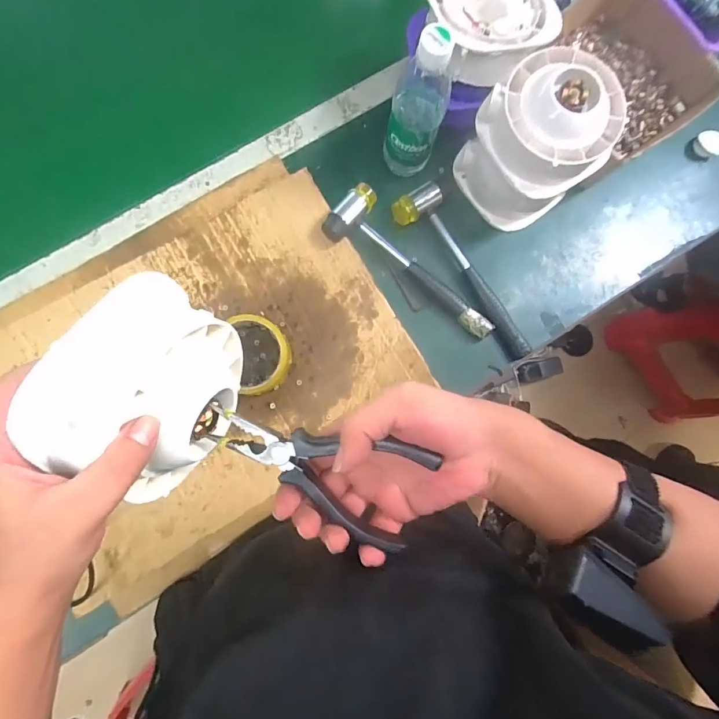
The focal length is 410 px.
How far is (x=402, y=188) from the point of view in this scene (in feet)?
1.879

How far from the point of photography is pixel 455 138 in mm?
547

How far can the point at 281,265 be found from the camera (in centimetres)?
53.1

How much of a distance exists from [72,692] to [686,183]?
1.006m

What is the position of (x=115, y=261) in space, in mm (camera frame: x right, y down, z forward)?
(-307, -123, 520)

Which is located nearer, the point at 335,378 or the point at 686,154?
the point at 335,378

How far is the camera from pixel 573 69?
1.357ft

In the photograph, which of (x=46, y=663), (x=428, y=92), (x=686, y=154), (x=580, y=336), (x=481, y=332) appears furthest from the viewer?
(x=580, y=336)

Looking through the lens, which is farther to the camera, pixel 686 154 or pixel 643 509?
pixel 686 154

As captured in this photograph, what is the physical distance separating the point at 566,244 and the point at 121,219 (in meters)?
0.593

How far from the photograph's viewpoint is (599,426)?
1389 mm

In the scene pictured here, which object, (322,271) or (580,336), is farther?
(580,336)

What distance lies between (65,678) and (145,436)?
0.443m

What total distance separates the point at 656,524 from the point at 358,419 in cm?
19.2

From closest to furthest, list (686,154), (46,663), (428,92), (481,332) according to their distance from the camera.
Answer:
1. (46,663)
2. (428,92)
3. (481,332)
4. (686,154)

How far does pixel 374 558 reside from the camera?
25.9cm

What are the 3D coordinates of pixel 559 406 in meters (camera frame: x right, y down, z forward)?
(0.700, 0.165, 1.447)

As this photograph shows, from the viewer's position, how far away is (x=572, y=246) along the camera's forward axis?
570 millimetres

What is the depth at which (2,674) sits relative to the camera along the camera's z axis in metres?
0.203

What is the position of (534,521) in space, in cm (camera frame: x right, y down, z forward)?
(11.6, 10.7, 27.4)

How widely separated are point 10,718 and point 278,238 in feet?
1.557

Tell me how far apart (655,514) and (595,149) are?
371 millimetres

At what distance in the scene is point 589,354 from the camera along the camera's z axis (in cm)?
133.2
